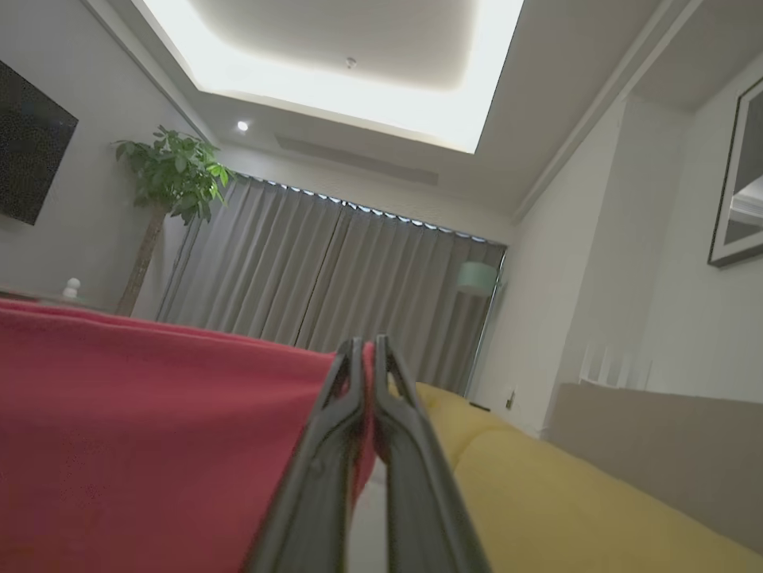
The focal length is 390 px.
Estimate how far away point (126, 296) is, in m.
3.005
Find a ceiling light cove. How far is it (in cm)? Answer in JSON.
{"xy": [419, 112], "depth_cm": 272.8}
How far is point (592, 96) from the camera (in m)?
1.952
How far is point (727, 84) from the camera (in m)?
1.356
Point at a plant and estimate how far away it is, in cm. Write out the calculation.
Pixel: (183, 176)
Edges: (156, 206), (184, 135)
Size in pixels = sqrt((184 - 156)^2 + (206 - 135)^2) = 76 px
Actual size ≈ 58.1 cm
Distance from the camera = focal length * actual size / size in pixels = 390 * 58.1 / 76 = 298.1 cm
